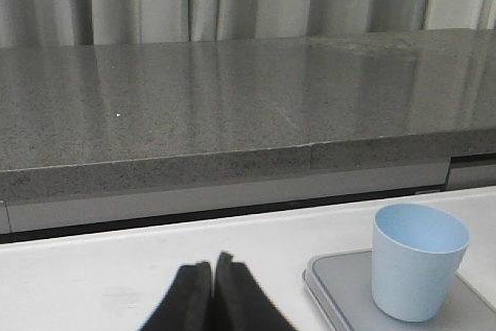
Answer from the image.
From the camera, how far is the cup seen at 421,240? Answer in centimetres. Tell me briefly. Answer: The cup seen at 421,240 appears at a camera distance of 45.6 centimetres.
